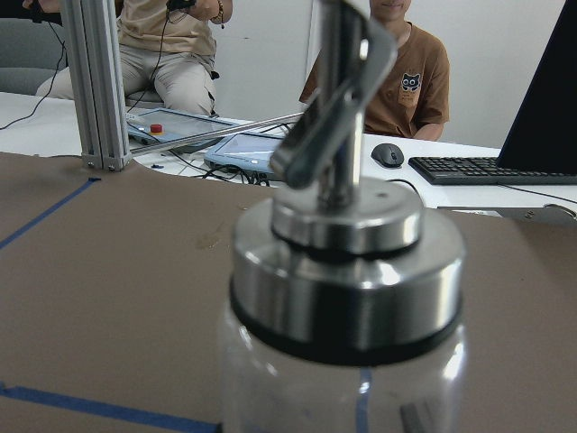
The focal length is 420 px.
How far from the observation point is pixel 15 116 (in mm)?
1170

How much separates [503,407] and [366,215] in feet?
0.754

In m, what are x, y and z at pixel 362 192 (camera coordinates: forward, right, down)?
(0.223, 0.039, -0.012)

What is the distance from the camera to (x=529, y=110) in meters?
0.626

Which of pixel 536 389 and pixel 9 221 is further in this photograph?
pixel 9 221

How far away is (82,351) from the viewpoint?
336 millimetres

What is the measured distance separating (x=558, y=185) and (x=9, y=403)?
1134mm

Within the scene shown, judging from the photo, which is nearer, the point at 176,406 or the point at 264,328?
the point at 264,328

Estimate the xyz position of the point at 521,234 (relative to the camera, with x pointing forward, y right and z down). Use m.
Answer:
(0.563, 0.314, 0.026)

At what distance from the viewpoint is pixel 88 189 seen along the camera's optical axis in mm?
581

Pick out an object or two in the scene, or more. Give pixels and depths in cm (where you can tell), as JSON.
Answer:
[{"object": "keyboard", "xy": [491, 168]}, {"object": "cap", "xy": [347, 262], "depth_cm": 19.4}, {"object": "mouse", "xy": [387, 154], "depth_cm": 104.7}]

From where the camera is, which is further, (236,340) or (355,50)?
(236,340)

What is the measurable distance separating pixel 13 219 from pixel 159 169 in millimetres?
435

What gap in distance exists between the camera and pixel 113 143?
24.04 inches

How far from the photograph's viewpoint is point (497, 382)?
1.116 ft

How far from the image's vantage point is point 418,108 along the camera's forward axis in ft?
5.059

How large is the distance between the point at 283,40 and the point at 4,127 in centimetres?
160.2

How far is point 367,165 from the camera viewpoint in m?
1.031
